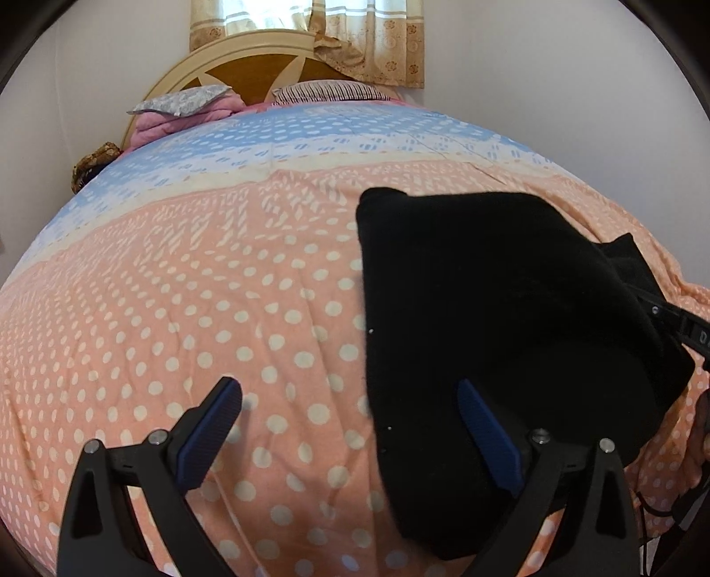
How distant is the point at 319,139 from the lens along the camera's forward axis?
435mm

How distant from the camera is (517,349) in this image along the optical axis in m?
0.119

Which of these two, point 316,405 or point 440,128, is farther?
point 440,128

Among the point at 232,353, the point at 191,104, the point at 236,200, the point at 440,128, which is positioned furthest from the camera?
the point at 191,104

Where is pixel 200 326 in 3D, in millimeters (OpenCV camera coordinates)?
(-87, 14, 146)

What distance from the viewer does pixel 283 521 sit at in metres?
0.081

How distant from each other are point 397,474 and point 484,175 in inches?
14.39

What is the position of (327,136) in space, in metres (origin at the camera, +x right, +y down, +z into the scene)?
(-0.036, -0.311, 0.445)

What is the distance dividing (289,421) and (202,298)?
0.336 ft

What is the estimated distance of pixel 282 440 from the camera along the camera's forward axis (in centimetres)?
10.5

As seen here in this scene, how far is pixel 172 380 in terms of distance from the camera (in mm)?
121

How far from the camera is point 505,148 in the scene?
0.485 metres

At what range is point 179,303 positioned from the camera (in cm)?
15.9

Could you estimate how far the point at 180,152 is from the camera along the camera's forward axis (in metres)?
0.474

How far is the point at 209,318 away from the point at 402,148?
1.308ft

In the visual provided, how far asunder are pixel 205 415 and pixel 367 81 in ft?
5.494

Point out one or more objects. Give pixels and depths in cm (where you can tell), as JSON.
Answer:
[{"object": "bedspread", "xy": [199, 289], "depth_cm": 16.9}, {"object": "headboard", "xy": [257, 66]}]

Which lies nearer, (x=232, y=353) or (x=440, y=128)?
(x=232, y=353)
